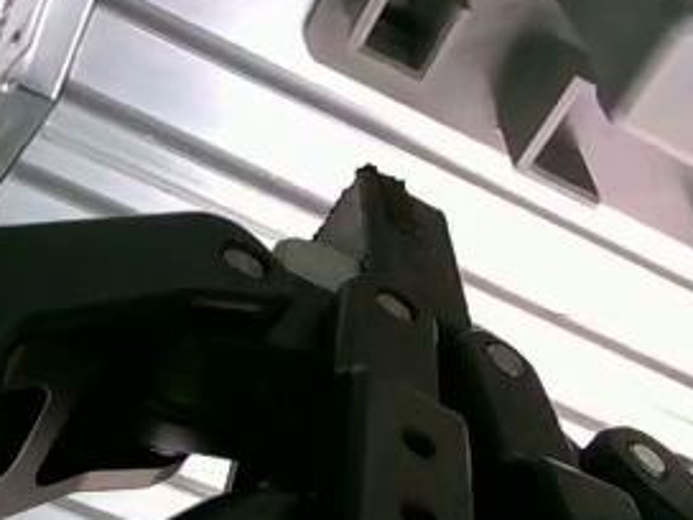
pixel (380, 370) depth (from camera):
10.6 cm.
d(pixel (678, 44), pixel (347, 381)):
14.7 cm.
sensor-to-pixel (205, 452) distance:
11.1 cm.
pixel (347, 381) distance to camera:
10.0 cm.
